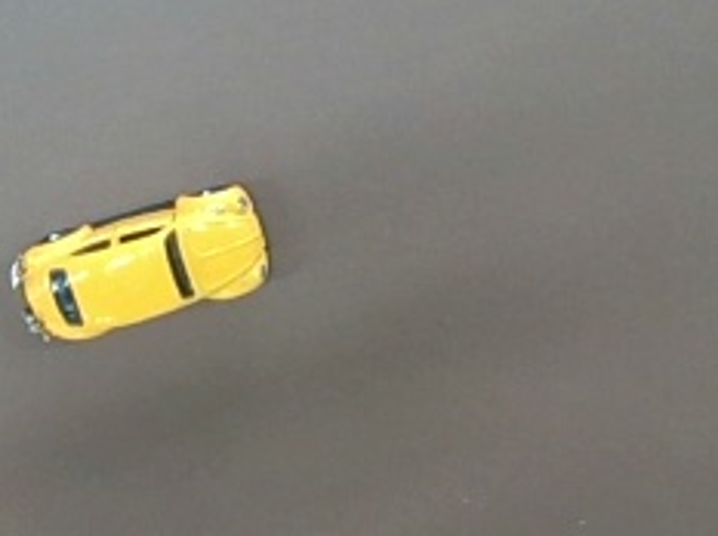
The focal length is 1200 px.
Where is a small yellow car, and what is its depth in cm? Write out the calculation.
Position in the image: (161, 260)
Edge pixels: (22, 299), (262, 231)
Span in pixels = √((262 − 22)² + (299 − 231)²) = 249 px
Real span ≈ 10.8 cm
Distance from the camera = focal length × real span / span in pixels = 1200 × 10.8 / 249 = 52.0 cm
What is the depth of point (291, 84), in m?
0.513
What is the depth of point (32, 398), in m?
0.548
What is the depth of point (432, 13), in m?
0.509
